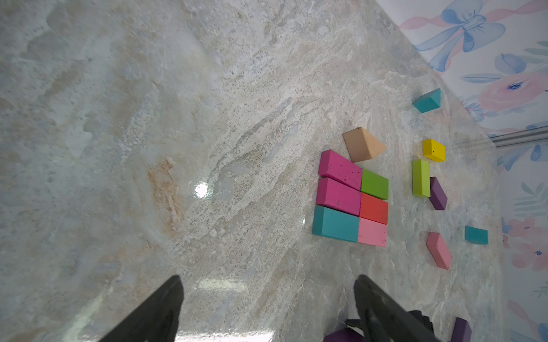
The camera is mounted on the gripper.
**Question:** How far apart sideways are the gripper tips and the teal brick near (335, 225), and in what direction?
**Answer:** Right by 7.4 cm

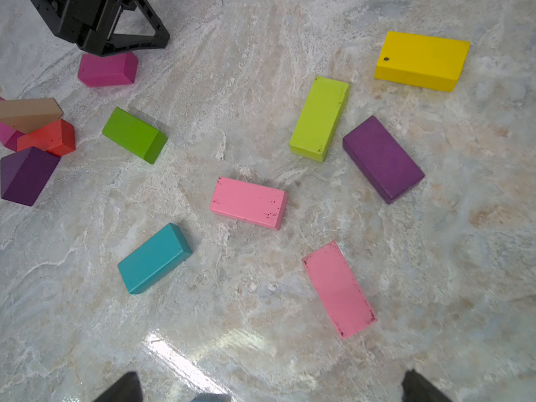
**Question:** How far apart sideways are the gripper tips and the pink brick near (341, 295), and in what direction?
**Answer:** Right by 4.5 cm

